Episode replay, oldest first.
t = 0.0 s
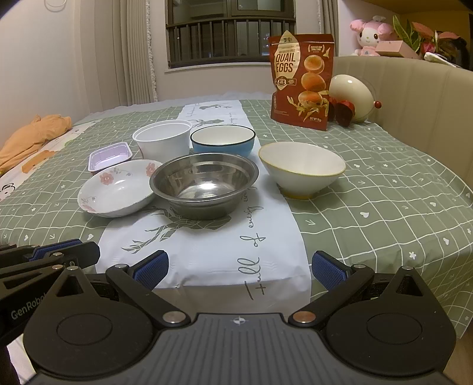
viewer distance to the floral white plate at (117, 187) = 42.0 centimeters.
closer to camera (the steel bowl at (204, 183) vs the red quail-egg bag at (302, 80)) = The steel bowl.
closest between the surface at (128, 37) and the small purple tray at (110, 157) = The small purple tray at (110, 157).
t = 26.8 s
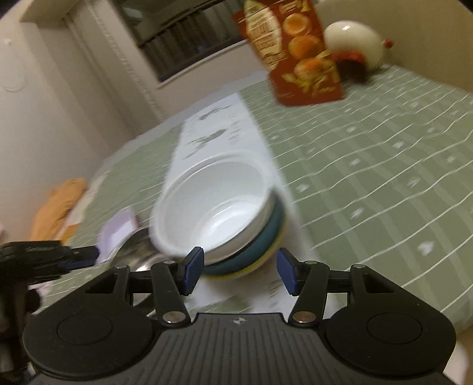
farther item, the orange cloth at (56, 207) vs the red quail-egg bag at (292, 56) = The orange cloth.
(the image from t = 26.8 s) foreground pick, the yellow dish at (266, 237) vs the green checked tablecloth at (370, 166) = The yellow dish.
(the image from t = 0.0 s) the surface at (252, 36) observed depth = 194.9 centimeters.
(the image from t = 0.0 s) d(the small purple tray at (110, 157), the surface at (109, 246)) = 39.2 centimeters.
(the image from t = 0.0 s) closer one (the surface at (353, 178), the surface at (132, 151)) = The surface at (353, 178).
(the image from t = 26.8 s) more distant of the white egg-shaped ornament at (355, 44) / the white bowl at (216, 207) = The white egg-shaped ornament.
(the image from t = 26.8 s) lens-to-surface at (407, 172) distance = 24.9 centimeters.
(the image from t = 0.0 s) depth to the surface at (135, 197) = 38.7 centimeters.
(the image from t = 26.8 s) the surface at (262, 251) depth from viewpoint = 21.8 centimeters.
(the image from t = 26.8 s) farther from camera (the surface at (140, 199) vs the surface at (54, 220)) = The surface at (54, 220).
